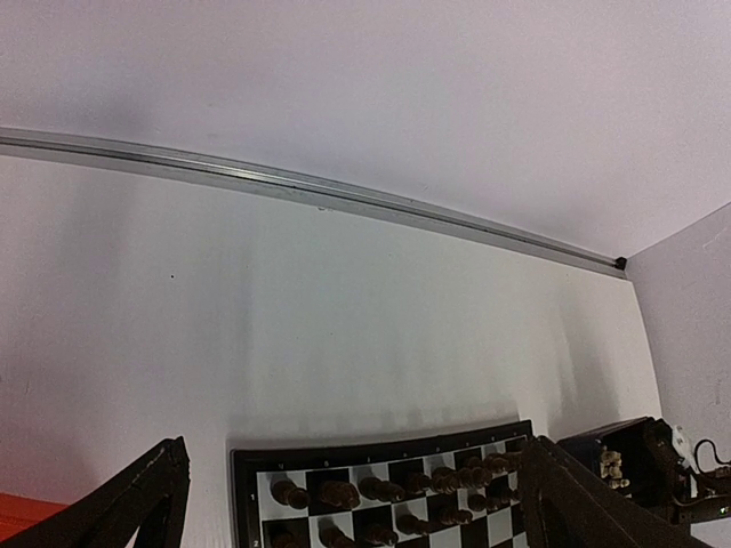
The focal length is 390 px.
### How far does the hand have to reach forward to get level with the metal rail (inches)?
9.5 inches

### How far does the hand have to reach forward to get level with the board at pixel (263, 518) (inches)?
2.2 inches

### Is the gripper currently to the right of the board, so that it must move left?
yes

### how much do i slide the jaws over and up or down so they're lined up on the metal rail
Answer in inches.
7.5 inches left and 1.9 inches up

